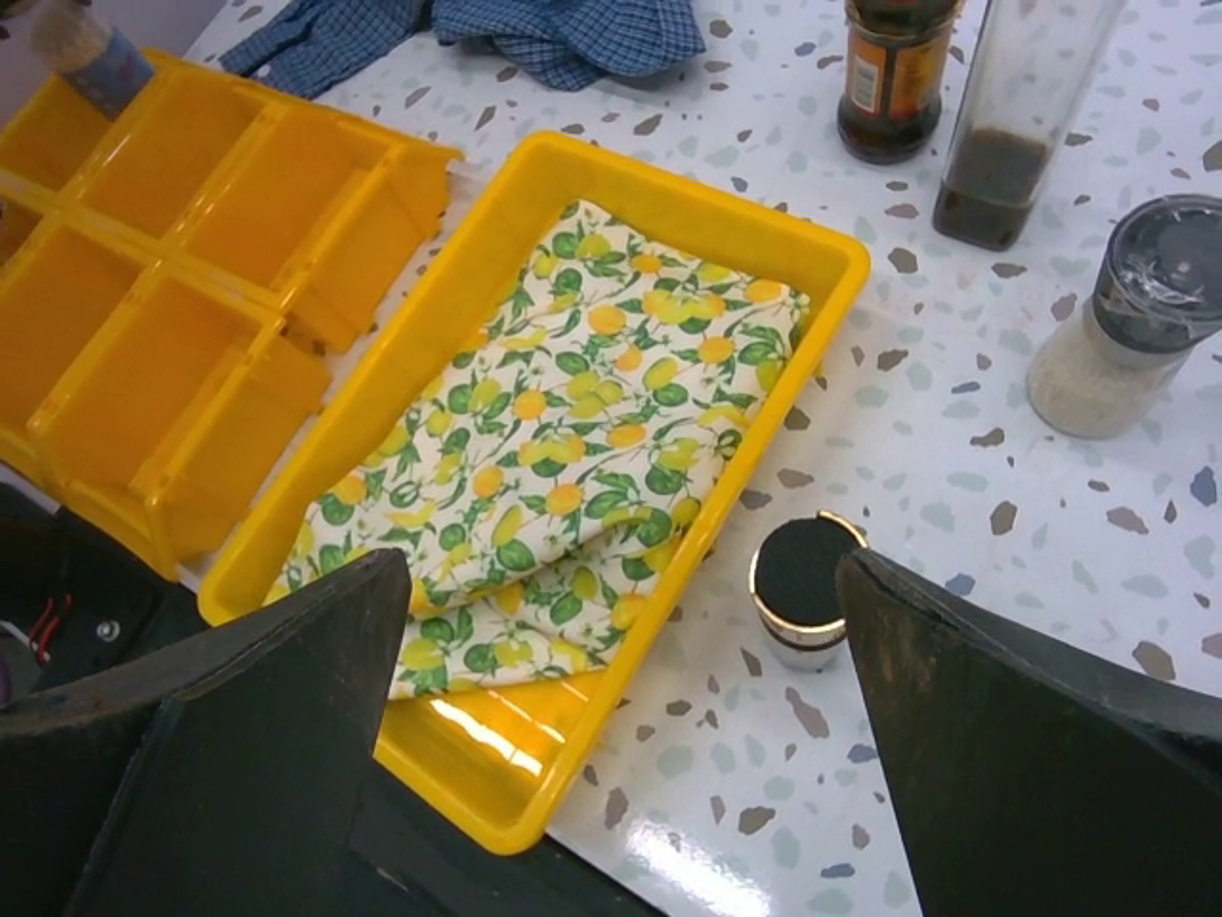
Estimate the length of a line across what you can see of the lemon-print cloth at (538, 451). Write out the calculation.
Physical size ≈ 33.3 cm
Edge pixels: (393, 698), (661, 244)
Size in pixels = √((661 − 393)² + (698 − 244)²) = 527 px
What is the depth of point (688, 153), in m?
0.54
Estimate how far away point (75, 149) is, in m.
0.64
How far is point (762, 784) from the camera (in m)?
0.39
